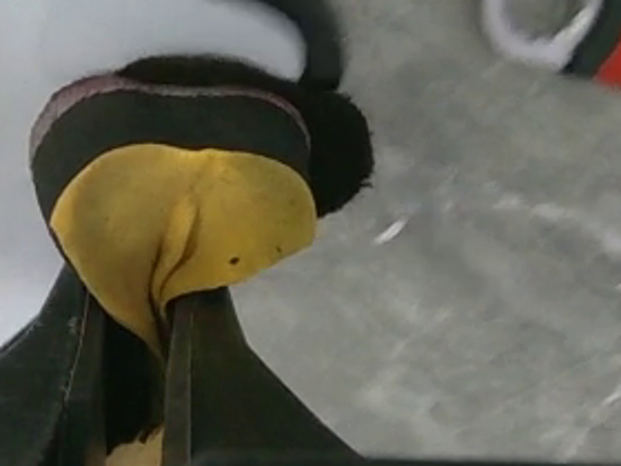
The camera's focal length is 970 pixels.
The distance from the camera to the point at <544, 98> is 25 cm.
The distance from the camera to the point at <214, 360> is 10 cm.
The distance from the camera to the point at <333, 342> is 27 cm.
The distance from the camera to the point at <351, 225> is 26 cm.
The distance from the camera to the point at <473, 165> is 26 cm.
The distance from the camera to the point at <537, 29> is 24 cm.
